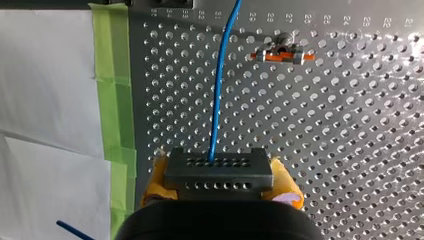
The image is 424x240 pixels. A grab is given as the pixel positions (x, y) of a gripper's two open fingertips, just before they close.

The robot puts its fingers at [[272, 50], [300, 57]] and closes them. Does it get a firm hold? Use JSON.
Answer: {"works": false, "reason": "too_narrow"}

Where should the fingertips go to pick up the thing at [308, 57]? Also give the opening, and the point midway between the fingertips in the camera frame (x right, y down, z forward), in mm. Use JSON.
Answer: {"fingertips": [[283, 73], [287, 32]], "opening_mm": 29, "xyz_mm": [52, -54, 217]}

